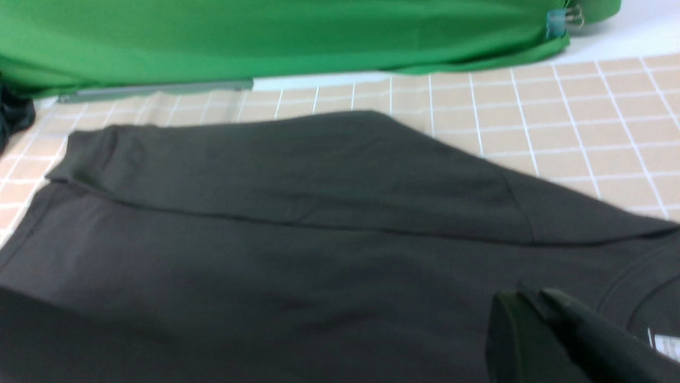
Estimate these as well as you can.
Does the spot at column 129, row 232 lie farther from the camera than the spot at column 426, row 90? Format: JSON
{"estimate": false}
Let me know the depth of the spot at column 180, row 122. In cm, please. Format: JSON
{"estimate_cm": 61.5}
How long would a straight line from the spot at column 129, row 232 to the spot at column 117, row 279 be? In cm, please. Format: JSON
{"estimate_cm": 5.6}
